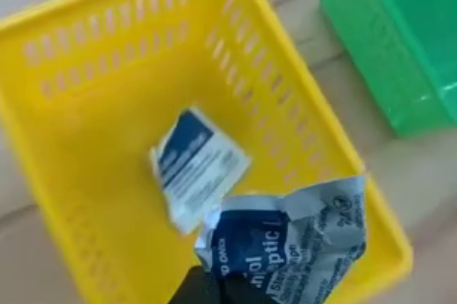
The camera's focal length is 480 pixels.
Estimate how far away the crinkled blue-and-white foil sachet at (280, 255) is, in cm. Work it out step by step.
Physical span ≈ 3.8 cm
Edges: (207, 268), (364, 242)
Span in pixels = sqrt((364 - 207)^2 + (268 - 242)^2) = 159 px
Depth = focal length * physical span / span in pixels = 480 * 3.8 / 159 = 11.5 cm
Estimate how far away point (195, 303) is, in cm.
8.7
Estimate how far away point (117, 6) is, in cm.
19.6
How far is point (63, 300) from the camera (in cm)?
21.8
